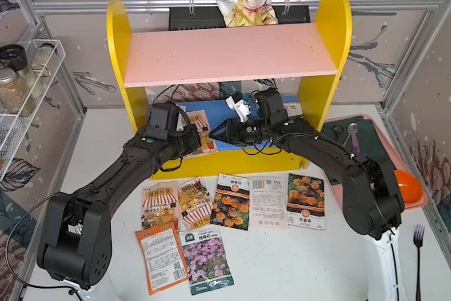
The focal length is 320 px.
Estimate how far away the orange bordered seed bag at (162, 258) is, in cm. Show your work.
Opposite edges: (143, 263), (182, 253)
True size ≈ 10.7 cm
Size in the image = sqrt((182 - 143)^2 + (263 - 253)^2) = 40 px
Depth = focal length * true size / size in the image = 320 * 10.7 / 40 = 85.6 cm
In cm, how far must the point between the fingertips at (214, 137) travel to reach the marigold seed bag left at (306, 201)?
34.2
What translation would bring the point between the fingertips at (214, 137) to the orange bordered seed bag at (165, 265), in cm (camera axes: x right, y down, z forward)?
-12.9, 33.9, -7.6
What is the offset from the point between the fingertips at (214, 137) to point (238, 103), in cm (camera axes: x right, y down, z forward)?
6.7, -9.3, -3.7
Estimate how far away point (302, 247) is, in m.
0.893
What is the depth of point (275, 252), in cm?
88.2
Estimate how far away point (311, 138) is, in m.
0.694
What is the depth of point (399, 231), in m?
0.600
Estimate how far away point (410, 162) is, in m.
1.122
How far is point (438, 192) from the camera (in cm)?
100.3
